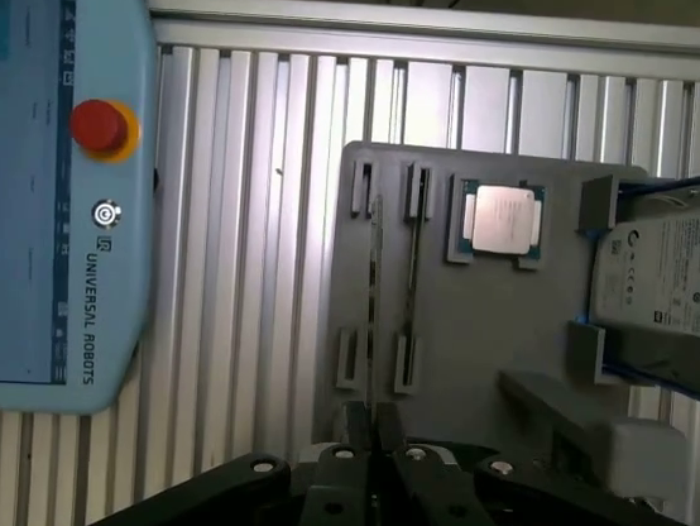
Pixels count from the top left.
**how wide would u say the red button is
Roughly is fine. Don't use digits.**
Three centimetres.

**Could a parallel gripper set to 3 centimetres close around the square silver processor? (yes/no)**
No.

